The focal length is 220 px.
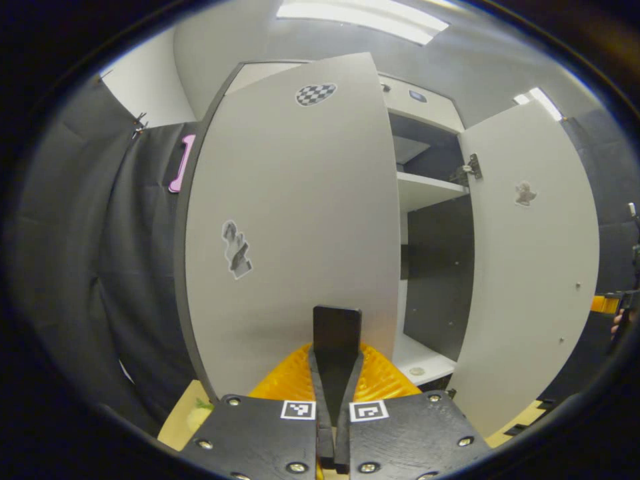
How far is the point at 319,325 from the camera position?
0.407ft

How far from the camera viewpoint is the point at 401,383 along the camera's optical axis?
0.074 meters

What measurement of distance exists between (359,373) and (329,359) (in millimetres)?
29

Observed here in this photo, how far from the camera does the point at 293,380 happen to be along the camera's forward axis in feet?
0.279

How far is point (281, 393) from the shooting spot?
0.072 meters

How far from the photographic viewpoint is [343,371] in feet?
0.348

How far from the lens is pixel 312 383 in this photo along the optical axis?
0.082 m

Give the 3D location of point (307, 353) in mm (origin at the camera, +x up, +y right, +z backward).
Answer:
(-82, -9, -118)

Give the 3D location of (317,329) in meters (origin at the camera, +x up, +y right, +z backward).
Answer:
(-0.064, -0.002, -0.124)

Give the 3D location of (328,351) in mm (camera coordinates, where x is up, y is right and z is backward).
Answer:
(-79, 4, -117)

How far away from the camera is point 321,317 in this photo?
0.125 metres

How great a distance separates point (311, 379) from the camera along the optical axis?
0.087 meters

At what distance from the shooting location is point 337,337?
119 mm
